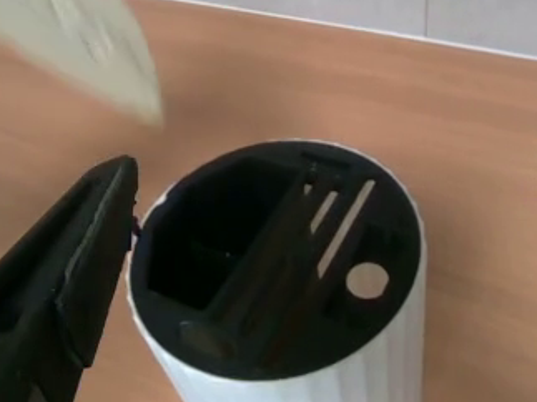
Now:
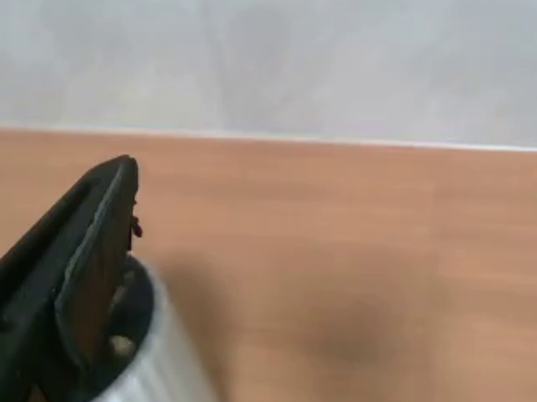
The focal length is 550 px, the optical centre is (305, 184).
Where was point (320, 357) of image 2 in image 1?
[528, 311]
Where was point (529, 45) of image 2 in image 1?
out of view
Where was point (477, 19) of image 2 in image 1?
out of view
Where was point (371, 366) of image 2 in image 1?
out of view
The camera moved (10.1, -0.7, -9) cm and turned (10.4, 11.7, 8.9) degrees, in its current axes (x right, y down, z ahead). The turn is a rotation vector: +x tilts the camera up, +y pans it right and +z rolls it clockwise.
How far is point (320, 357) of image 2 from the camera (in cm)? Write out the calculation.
Match in image 1: (528, 311)
Lens distortion: small
Without the rotation = (528, 311) rotated by (-10.4, -11.7, -8.9) degrees = (438, 382)
Parallax in x = 438 - 320 = 118 px
Pixels from centre = 438 - 305 = 133 px
Depth = (focal length * move right - pixels from centre * move ahead) / parallax = (550 * 10.1 - 133 * (-9)) / 118 = (5555 - (-1197)) / 118 = 6752 / 118 = 57.2 cm
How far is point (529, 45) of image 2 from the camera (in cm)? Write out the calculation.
Match in image 1: out of view, so can't triangulate
Depth by eye ~ 65.4 cm
